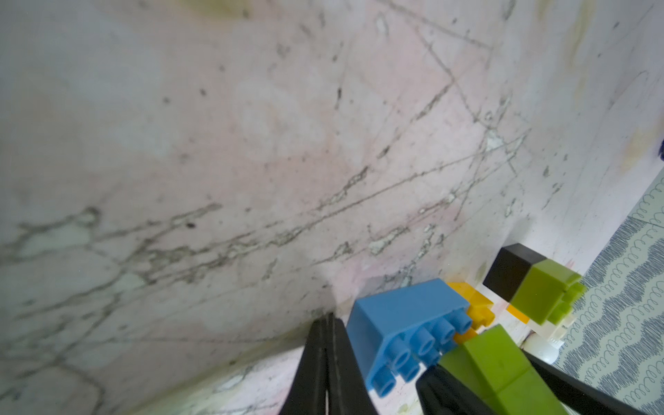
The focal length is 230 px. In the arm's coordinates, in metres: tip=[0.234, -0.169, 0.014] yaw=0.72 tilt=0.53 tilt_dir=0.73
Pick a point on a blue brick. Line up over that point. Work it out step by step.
Blue brick: pixel (402, 326)
Spot straight below the gripper: (324, 328)
Error right in the picture ≈ 0.026 m
Error up in the picture ≈ 0.005 m
Picture right, in the arm's axes = (cos(yaw), sin(yaw)) = (cos(0.72), sin(0.72)) = (0.752, 0.659)
Picture up, in the arm's axes = (-sin(yaw), cos(yaw)) = (-0.659, 0.752)
Move = error right × picture right + error up × picture up = 0.026 × (0.752, 0.659) + 0.005 × (-0.659, 0.752) = (0.016, 0.021) m
Goal = tip + move = (0.234, -0.169) + (0.016, 0.021) = (0.250, -0.148) m
Distance to move = √(0.016² + 0.021²) = 0.026 m
Lined up before the move (within 0.02 m)? 0.026 ≥ 0.02, so no
